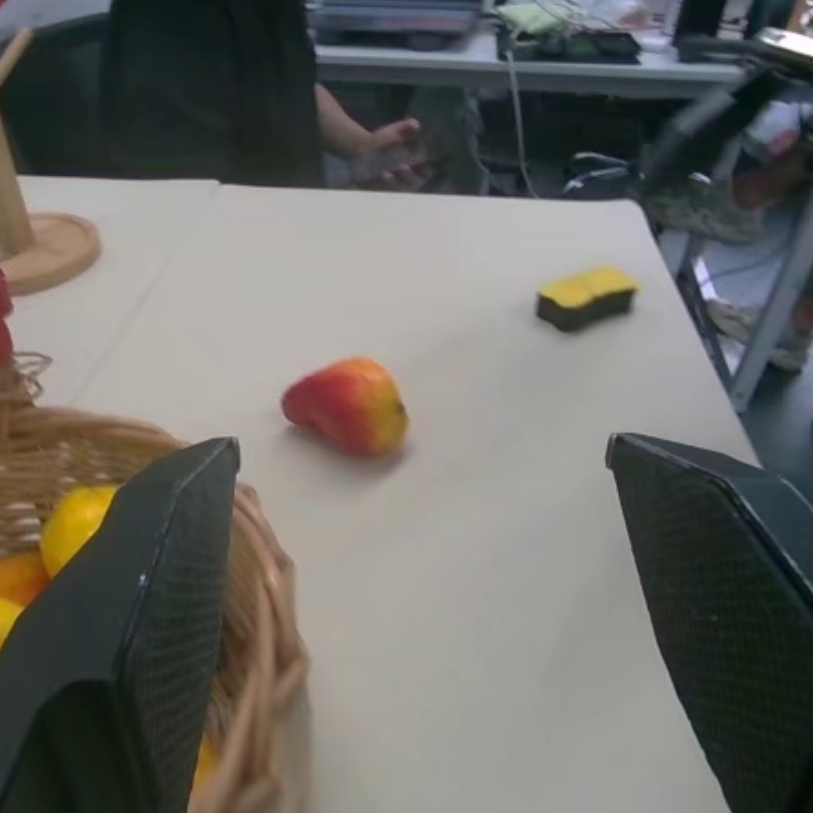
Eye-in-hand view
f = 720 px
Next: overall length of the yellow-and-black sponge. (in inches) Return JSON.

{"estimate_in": 3.1}

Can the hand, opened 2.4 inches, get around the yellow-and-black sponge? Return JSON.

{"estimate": true}

